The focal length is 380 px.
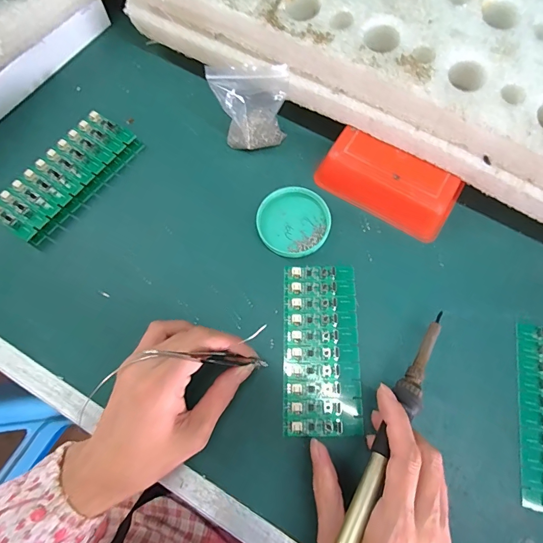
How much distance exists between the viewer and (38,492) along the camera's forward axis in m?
0.251

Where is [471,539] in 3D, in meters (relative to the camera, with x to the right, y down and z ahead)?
(0.147, 0.196, 0.274)

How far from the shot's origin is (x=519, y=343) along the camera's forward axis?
1.017 feet

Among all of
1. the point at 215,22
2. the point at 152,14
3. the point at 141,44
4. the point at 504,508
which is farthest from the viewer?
the point at 141,44

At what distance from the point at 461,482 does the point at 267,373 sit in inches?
6.70

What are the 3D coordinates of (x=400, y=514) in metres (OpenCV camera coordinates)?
(0.076, 0.142, 0.221)

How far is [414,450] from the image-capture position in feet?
0.765

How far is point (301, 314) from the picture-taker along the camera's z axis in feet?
1.075

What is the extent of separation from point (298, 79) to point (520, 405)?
330mm

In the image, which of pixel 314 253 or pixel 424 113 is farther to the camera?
pixel 314 253

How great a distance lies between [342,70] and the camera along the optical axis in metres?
0.294

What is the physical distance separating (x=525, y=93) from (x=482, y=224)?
0.120 meters

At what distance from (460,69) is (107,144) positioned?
0.322 metres

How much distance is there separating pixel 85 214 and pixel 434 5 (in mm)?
357

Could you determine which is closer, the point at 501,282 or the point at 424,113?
the point at 424,113

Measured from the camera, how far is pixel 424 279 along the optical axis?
1.094 feet

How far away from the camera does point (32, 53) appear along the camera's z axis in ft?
1.273

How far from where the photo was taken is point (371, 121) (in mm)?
318

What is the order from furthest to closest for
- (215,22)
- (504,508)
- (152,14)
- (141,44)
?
1. (141,44)
2. (152,14)
3. (215,22)
4. (504,508)

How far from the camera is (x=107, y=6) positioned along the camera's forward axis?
0.429 m

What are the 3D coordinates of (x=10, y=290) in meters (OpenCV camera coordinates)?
(-0.232, 0.016, 0.354)

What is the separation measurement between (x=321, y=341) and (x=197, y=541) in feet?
0.798

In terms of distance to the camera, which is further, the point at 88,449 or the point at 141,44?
the point at 141,44
